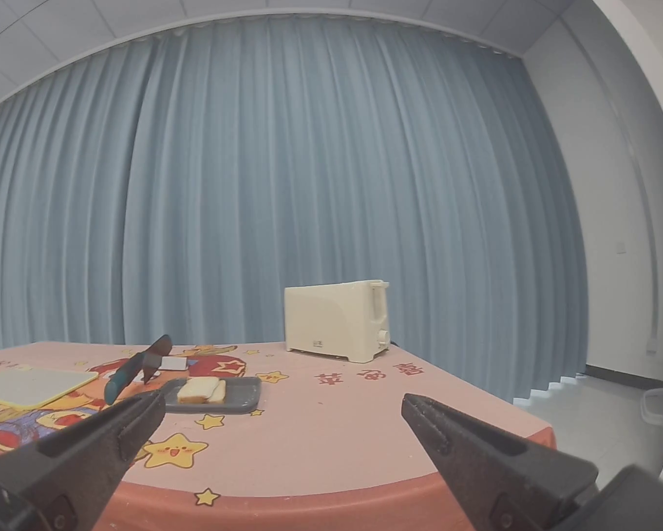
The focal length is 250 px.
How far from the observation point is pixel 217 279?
44.87 inches

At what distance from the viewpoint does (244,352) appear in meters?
0.560

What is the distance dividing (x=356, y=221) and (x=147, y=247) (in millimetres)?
1084

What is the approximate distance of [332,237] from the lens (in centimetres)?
125.6

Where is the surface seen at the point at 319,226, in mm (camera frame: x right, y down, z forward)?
(-54, -187, 1219)

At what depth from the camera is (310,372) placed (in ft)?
1.403

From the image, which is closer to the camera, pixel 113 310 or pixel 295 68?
pixel 113 310

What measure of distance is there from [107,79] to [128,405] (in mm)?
2256

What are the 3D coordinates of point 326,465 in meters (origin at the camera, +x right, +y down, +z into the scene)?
(0.002, 0.174, 0.186)

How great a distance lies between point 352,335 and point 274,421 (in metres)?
0.252

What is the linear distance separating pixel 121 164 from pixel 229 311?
1.036 m

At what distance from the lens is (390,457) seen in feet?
0.639

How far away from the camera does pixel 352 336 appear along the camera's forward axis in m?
0.485

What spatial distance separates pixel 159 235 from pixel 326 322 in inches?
41.12

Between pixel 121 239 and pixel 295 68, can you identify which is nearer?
pixel 121 239

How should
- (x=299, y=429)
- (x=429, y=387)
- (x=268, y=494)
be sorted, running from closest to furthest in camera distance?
(x=268, y=494) < (x=299, y=429) < (x=429, y=387)

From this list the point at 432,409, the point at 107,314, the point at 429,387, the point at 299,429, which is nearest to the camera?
the point at 432,409

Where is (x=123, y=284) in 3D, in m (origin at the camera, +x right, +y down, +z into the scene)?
(-1.028, 0.091, 0.995)

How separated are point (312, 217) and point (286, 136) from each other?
1.543 feet

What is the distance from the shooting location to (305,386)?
364mm

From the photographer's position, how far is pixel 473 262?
136.3cm

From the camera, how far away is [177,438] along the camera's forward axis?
202mm
